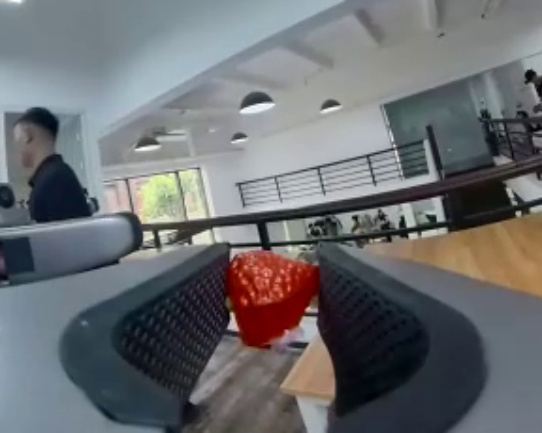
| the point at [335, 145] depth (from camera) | 694.7 centimetres. |
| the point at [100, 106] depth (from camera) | 270.6 centimetres. |
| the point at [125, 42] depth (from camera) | 232.2 centimetres. |
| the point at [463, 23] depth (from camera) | 456.5 centimetres. |
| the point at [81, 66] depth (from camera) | 249.0 centimetres. |
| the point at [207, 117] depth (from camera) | 673.8 centimetres. |
